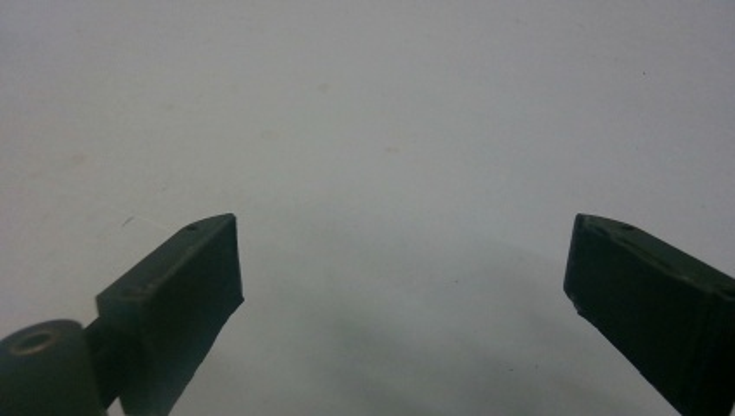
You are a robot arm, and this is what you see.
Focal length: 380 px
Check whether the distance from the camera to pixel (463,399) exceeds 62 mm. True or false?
true

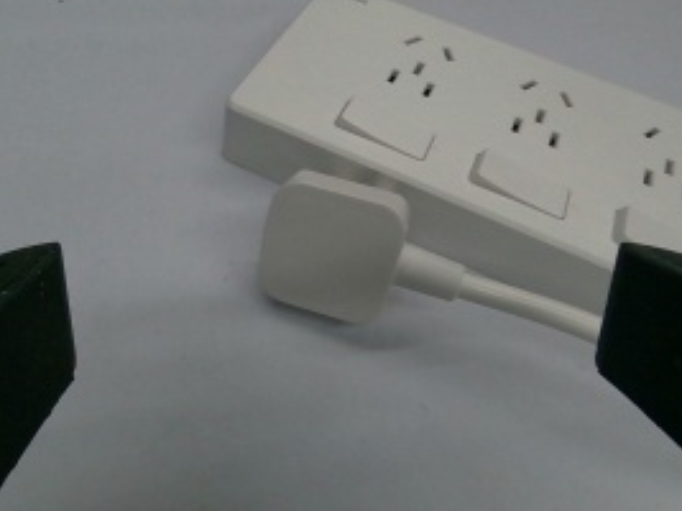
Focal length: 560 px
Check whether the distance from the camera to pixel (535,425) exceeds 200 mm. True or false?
false

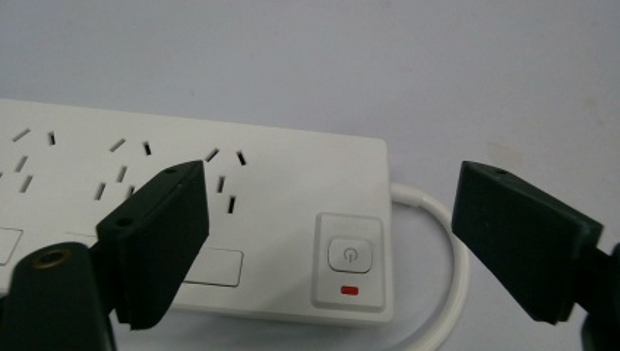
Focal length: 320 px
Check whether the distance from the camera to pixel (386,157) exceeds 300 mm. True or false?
false

